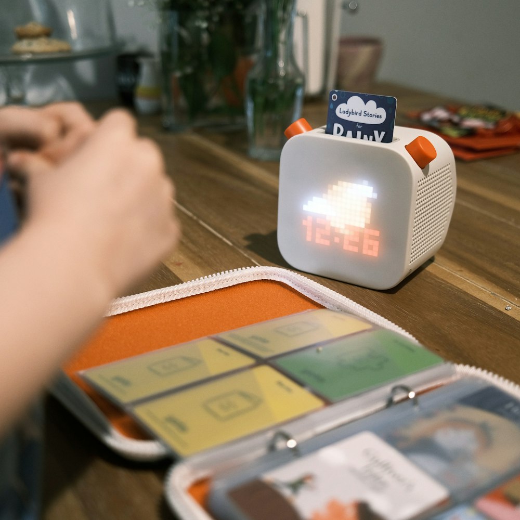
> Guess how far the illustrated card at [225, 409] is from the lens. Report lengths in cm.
46.2
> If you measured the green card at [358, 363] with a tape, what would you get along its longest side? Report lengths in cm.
9.1
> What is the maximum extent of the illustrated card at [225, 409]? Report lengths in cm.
8.6
